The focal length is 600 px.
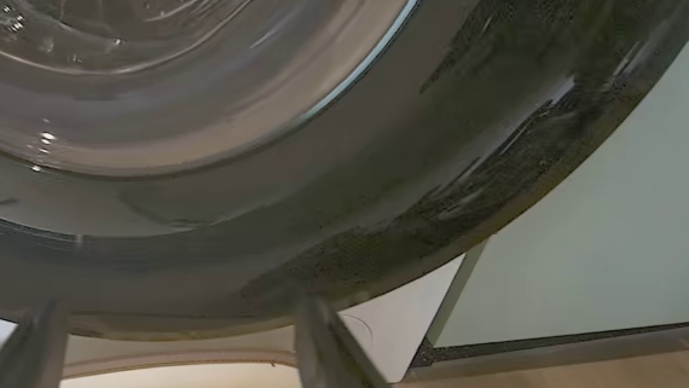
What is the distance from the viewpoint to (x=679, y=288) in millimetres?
682

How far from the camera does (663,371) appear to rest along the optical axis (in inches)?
31.18

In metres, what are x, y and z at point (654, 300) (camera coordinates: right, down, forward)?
(0.304, 0.108, 0.682)

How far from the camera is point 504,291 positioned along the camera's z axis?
1.924 ft

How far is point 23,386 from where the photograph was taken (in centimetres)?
7.4

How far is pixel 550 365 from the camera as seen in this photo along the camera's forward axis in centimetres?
75.4

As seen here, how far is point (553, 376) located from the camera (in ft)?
2.43

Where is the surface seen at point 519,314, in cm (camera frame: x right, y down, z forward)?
(16.1, 11.6, 61.8)

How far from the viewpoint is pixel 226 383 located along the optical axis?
0.47 m

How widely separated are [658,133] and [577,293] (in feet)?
0.58

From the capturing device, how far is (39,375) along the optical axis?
7.8 centimetres

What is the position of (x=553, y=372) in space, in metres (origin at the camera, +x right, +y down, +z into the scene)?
(0.232, 0.205, 0.745)

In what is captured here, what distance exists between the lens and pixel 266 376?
47.1 centimetres
